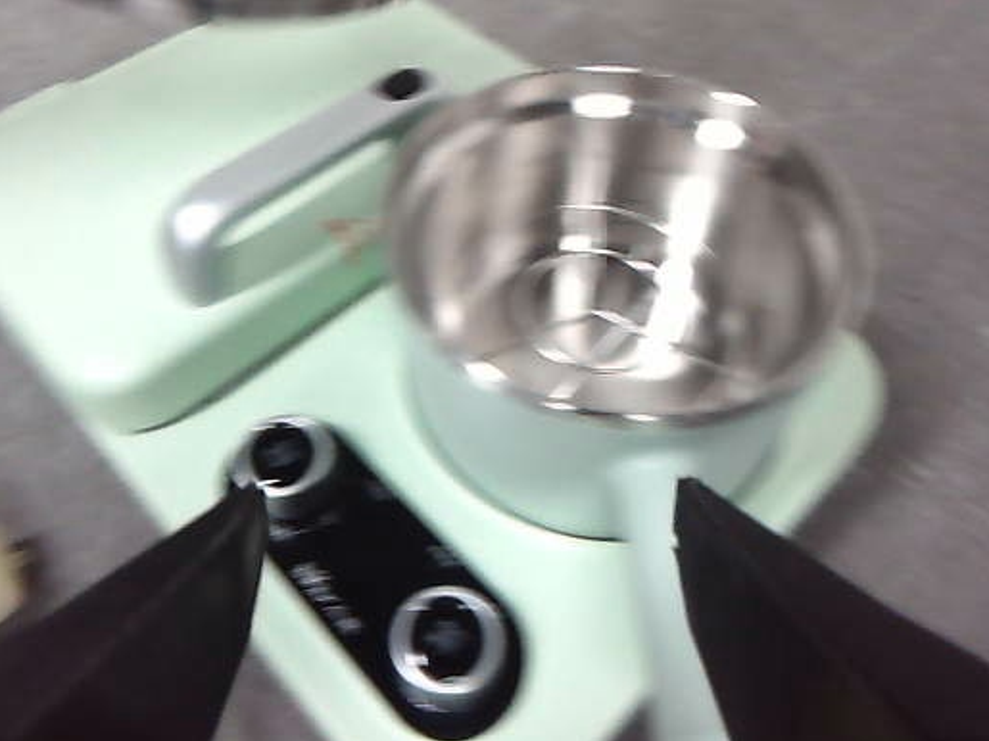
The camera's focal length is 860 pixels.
- Going by the picture from the wrist, should the gripper shift up or shift down to point at the control knobs at 450,636? Use a full sentence.
- Judging by the wrist camera, the tool tip reaches alignment with the control knobs at 450,636 by moving down.
- how far in front of the tool tip is the control knobs at 450,636, along the approach
Answer in millimeters. Use a full sentence.
- The approach depth from the fingertips to the control knobs at 450,636 is about 108 millimeters.
